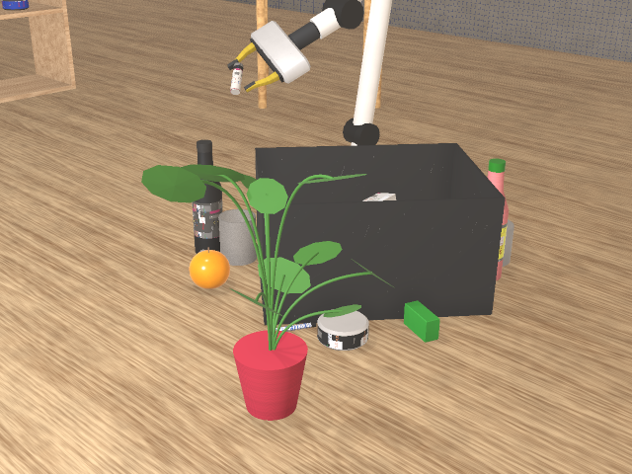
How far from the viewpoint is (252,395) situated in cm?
110.5

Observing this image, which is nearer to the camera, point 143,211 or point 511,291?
point 511,291

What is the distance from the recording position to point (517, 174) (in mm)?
2071

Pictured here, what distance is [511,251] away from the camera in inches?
62.36

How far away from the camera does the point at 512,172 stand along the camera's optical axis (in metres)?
2.085

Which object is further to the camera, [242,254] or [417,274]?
[242,254]

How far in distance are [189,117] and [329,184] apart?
108.5cm

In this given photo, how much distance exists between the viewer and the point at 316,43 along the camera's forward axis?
368.1cm

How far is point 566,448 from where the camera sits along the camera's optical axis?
1072 mm

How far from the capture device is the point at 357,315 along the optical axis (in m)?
1.324

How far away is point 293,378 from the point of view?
3.595ft

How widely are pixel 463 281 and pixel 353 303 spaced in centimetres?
19.4

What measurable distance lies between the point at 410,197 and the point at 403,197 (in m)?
0.014

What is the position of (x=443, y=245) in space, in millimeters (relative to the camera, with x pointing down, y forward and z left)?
(14, 1334, -214)

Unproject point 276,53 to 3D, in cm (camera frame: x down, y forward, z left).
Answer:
(-38.8, 169.0, 8.3)

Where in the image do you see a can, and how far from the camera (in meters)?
(343, 331), 1.277 meters

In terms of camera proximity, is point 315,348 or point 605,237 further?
point 605,237

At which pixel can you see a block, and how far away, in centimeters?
[422, 321], 130.9 centimeters

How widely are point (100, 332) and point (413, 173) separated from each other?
0.677 meters
